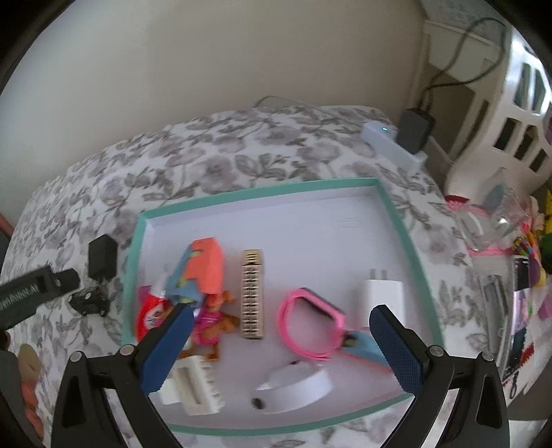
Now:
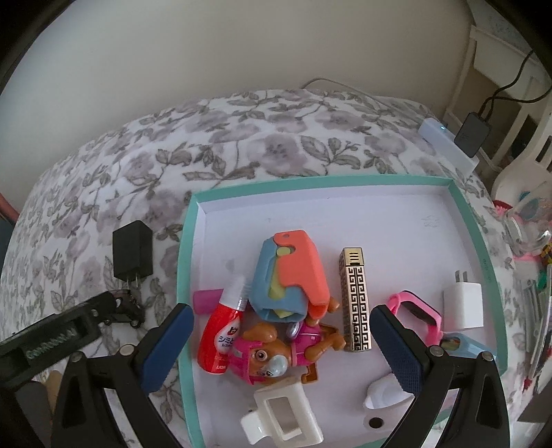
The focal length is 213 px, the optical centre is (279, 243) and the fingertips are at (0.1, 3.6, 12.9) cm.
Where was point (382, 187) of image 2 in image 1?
[300, 194]
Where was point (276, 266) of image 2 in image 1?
[186, 265]
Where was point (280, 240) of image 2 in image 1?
[194, 246]
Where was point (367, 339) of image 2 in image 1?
[257, 328]
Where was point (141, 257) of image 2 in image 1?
[106, 262]
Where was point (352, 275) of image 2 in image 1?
[246, 273]
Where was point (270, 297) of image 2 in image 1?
[176, 288]
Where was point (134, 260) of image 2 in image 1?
[101, 264]
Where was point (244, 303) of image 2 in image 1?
[165, 293]
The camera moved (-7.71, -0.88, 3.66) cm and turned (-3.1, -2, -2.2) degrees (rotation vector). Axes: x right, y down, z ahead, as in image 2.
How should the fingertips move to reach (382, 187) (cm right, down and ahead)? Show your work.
Match in image 1: (300, 194)
Lens distortion: too large to triangulate
Estimated depth ≈ 19.8 cm
Right of the camera ≈ 10.6 cm
Down from the camera ≈ -5.7 cm
Offset = (right, down, depth) − fingertips = (10.6, -5.7, 19.8) − (0.1, 3.6, 12.9) = (10.5, -9.3, 6.9) cm
Is that point where the fingertips would close? no
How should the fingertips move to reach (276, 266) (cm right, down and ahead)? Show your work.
Match in image 1: (186, 265)
Lens distortion: too large to triangulate
Estimated depth ≈ 14.9 cm
Right of the camera = (x − centre x) × depth ÷ focal length = (276 − 279) × 14.9 ÷ 213 = -0.2 cm
Down from the camera = (y − centre y) × depth ÷ focal length = (266 − 243) × 14.9 ÷ 213 = 1.6 cm
Offset = (right, down, depth) − fingertips = (-0.2, 1.6, 14.9) − (0.1, 3.6, 12.9) = (-0.3, -2.0, 2.0) cm
Is that point where the fingertips would close? no
